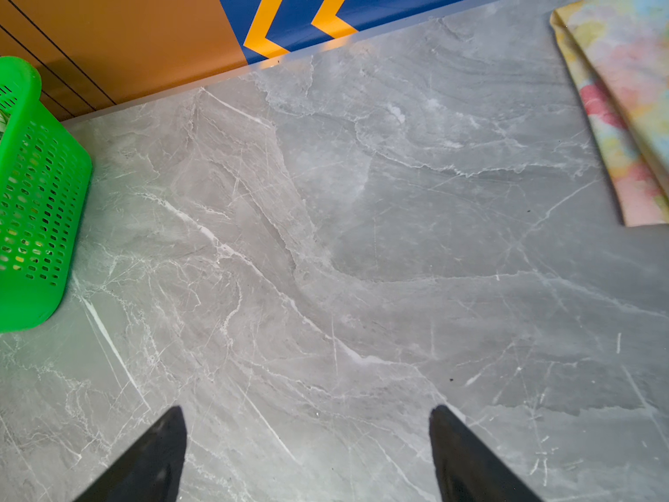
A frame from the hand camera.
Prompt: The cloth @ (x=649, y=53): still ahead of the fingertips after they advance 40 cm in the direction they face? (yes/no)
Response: No

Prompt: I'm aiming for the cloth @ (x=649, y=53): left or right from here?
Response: Right

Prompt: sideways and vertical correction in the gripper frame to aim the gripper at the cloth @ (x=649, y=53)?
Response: Right: 24.3 cm, up: 11.2 cm

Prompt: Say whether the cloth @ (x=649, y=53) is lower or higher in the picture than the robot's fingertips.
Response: Higher

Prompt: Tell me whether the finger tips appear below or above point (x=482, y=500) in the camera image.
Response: Above

